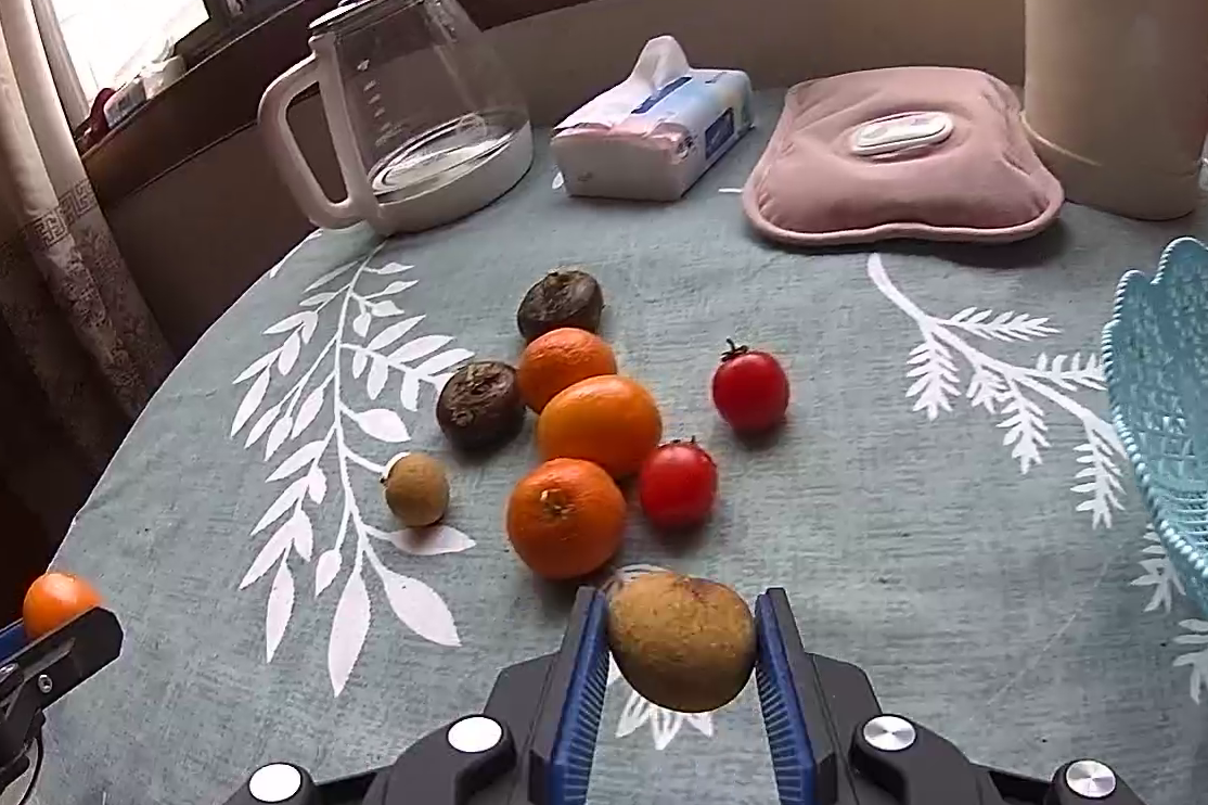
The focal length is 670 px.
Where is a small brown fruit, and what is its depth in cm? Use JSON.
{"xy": [681, 641], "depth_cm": 10.8}
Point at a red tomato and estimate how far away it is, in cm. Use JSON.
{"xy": [679, 484], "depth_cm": 21.5}
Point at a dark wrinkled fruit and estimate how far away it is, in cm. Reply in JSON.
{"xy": [480, 403], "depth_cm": 26.8}
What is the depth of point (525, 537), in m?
0.207
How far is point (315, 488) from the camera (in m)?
0.281
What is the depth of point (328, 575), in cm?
24.3
